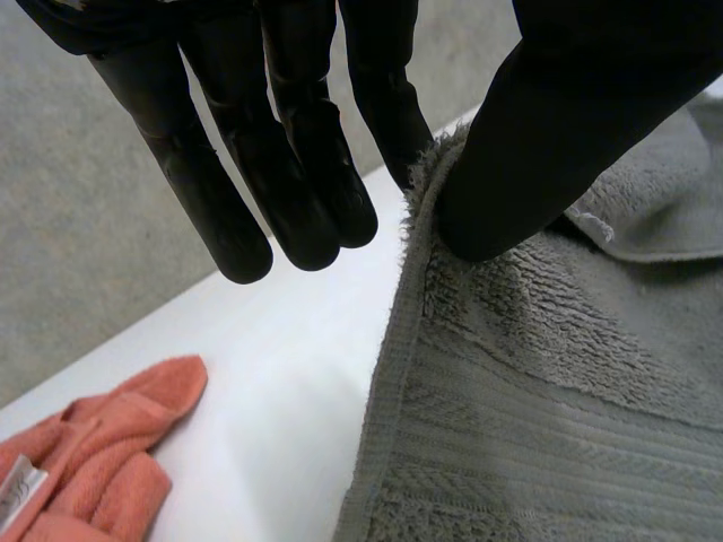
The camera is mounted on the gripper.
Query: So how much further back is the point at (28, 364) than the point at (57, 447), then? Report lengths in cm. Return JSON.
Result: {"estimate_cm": 27.2}
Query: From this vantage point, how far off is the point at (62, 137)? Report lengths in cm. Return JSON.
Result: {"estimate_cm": 57.4}
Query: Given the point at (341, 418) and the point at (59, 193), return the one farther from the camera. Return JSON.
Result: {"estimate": "point at (59, 193)"}
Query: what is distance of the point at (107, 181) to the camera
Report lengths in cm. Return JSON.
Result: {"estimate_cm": 61.0}
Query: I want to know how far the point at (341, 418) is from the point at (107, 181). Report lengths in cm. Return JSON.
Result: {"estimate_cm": 50.5}
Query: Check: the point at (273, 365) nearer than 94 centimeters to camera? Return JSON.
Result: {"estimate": true}
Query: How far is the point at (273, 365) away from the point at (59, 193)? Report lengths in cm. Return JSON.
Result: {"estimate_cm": 42.2}
